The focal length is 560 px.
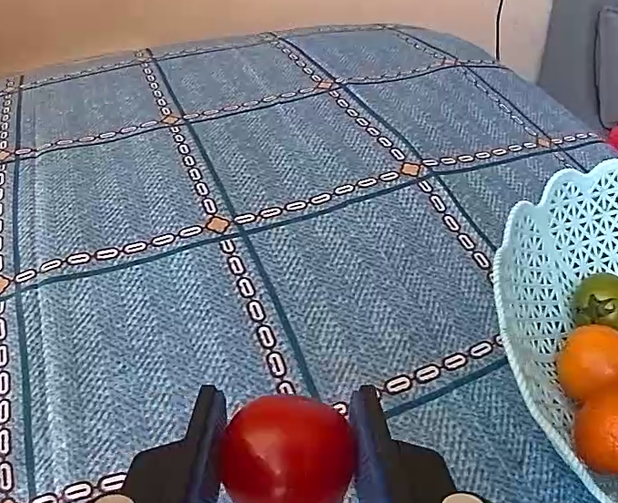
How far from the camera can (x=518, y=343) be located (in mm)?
208

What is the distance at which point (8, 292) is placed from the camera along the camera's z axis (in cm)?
26.0

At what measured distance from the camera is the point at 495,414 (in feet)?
0.747

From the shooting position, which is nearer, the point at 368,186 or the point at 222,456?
the point at 222,456

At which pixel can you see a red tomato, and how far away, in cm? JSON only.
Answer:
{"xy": [288, 462], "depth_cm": 10.2}

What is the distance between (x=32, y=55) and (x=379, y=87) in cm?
86.8

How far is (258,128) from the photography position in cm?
38.4

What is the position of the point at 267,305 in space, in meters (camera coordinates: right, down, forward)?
(-0.020, 0.026, 0.268)

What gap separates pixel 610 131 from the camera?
1.351 meters

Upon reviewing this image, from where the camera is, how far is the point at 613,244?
10.85 inches

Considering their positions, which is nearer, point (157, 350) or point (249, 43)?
point (157, 350)

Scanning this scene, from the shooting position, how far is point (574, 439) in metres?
0.190

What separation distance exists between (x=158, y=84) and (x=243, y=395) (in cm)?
30.3

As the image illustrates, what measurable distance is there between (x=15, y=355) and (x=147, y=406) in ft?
0.235

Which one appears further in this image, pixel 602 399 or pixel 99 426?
pixel 99 426

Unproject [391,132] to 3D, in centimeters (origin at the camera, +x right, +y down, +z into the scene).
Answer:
(5.7, -8.1, 37.3)

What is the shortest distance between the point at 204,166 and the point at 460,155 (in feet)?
0.556

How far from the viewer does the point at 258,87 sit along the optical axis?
43.4 centimetres
